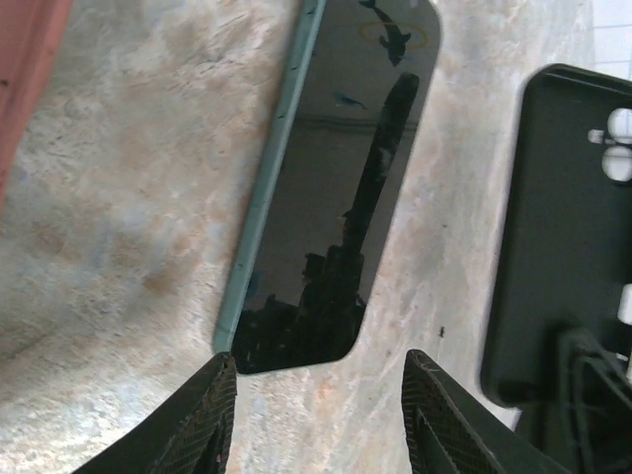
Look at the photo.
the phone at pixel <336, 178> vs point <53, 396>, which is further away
the phone at pixel <336, 178>

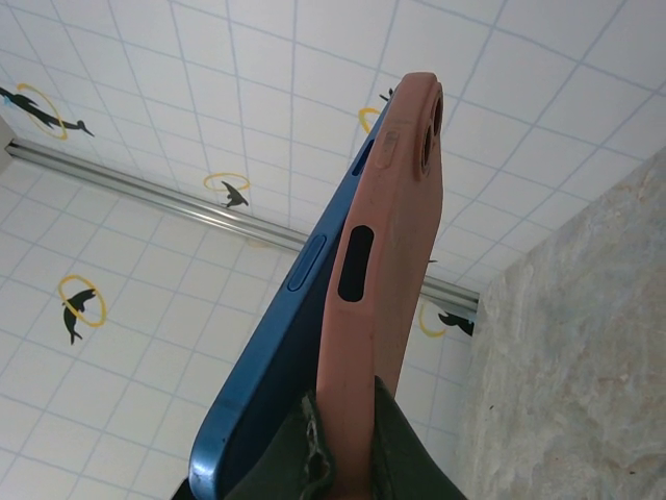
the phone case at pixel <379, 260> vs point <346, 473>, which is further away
the phone case at pixel <379, 260>

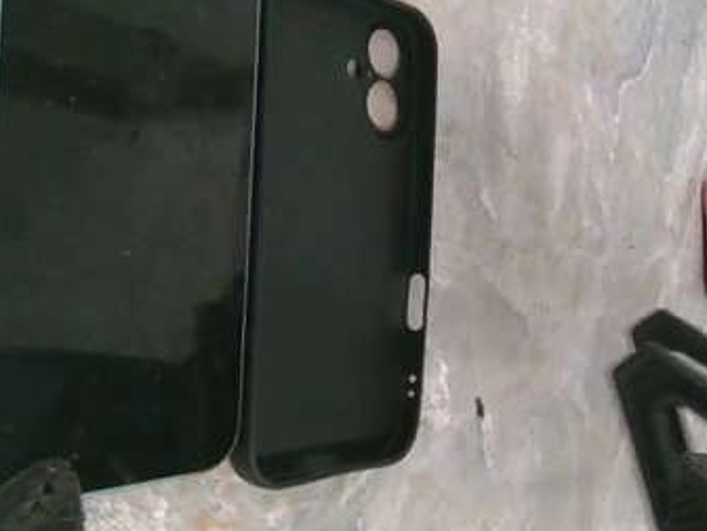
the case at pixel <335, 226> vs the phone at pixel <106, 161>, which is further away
the case

